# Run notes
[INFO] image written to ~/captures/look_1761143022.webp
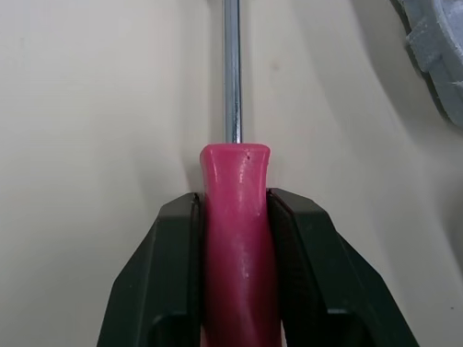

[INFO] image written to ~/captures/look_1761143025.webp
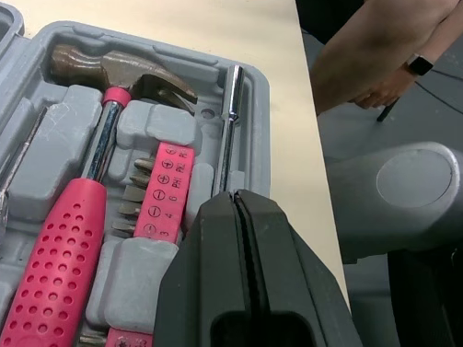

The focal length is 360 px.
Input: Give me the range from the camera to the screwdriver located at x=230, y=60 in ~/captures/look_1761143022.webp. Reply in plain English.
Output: The camera is 10.9 centimetres from the screwdriver located at x=230, y=60 in ~/captures/look_1761143022.webp.
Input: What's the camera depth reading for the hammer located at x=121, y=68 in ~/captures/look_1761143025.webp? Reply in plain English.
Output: The hammer located at x=121, y=68 in ~/captures/look_1761143025.webp sits about 17.0 centimetres away.
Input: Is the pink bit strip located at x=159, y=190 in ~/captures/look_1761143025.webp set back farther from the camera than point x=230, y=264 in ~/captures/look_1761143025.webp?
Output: Yes
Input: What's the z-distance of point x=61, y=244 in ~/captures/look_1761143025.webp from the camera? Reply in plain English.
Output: 11.6 centimetres, roughly.
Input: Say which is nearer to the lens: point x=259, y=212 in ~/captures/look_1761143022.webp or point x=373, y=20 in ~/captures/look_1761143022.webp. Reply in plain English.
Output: Point x=259, y=212 in ~/captures/look_1761143022.webp.
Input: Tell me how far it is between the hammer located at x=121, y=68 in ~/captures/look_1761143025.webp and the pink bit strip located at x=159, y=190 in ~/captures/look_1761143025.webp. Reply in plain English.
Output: Looks like 7.0 centimetres.
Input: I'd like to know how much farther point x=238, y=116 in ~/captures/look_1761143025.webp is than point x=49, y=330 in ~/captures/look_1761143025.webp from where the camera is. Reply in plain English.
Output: 7.2 centimetres.
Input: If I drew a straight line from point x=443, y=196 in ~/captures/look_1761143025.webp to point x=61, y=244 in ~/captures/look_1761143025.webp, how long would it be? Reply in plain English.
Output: It comes to 27.8 centimetres.
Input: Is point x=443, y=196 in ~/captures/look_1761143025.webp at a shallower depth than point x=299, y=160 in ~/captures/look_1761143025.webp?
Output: No
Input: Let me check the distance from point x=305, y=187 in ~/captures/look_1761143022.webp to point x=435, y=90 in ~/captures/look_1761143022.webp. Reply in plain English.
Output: Around 5.4 centimetres, point to point.
